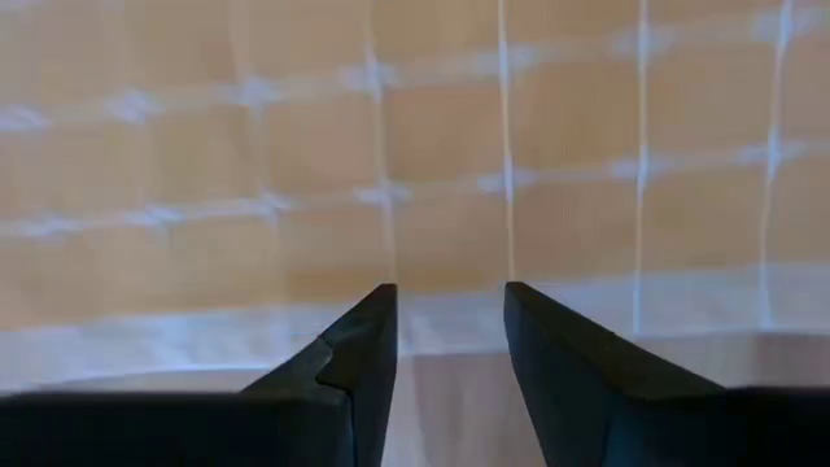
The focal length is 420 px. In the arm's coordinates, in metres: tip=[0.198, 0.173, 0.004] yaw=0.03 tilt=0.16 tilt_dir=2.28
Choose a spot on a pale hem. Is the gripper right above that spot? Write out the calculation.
Pale hem: pixel (441, 318)
Going straight down, the gripper lands at: (454, 284)
Gap right in the image ≈ -0.004 m
Gap up in the image ≈ -0.011 m
Image right, in the arm's axes = (cos(yaw), sin(yaw)) = (cos(0.03), sin(0.03)) = (1.000, 0.030)
Image up, in the arm's axes = (-sin(yaw), cos(yaw)) = (-0.030, 1.000)
Move = gap right · image right + gap up · image up = -0.004 · (1.000, 0.030) + (-0.011) · (-0.030, 1.000) = (-0.004, -0.011) m
Target = tip + move = (0.198, 0.173) + (-0.004, -0.011) = (0.194, 0.162) m
Length of the move = √((-0.004)² + (-0.011)²) = 0.012 m
Lined up (within 0.02 m)? 0.012 < 0.02, so yes
